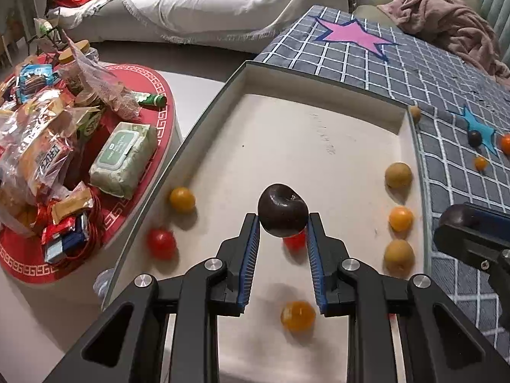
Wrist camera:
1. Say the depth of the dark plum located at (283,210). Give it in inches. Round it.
About 4 in
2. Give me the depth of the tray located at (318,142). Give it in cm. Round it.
About 24 cm
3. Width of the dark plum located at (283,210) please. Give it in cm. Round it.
About 3 cm
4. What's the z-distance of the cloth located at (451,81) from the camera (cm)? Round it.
About 41 cm
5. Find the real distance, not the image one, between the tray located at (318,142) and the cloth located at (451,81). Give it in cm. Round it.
About 41 cm
